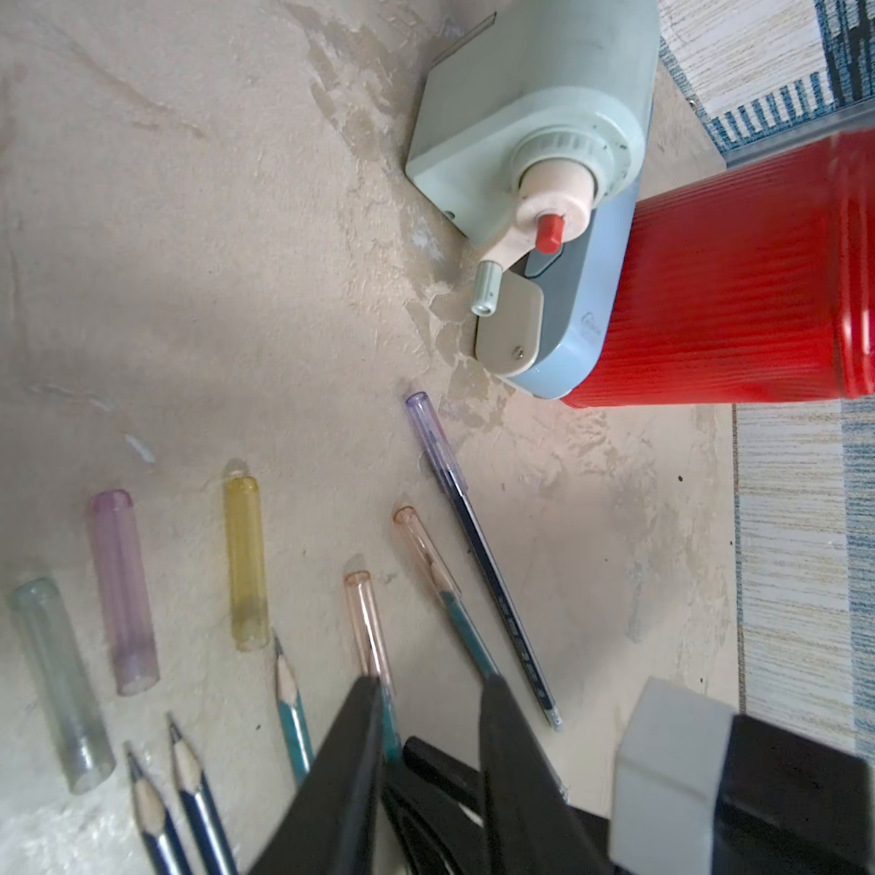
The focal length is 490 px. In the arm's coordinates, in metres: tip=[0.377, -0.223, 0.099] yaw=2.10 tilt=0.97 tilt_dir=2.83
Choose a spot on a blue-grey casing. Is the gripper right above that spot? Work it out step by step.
Blue-grey casing: pixel (577, 303)
Going straight down, the gripper lands at: (255, 628)
Offset right in the image ≈ 0.112 m
Offset up in the image ≈ 0.109 m
Image right, in the arm's axes = (cos(yaw), sin(yaw)) = (cos(2.10), sin(2.10)) = (-0.505, 0.863)
Image up, in the arm's axes = (-sin(yaw), cos(yaw)) = (-0.863, -0.505)
Move = offset right · image right + offset up · image up = 0.112 · (-0.505, 0.863) + 0.109 · (-0.863, -0.505) = (-0.151, 0.042) m
Target = tip + move = (0.377, -0.223) + (-0.151, 0.042) = (0.226, -0.181) m
Distance to move = √((-0.151)² + 0.042²) = 0.157 m
Lined up (within 0.02 m)? 0.157 ≥ 0.02, so no
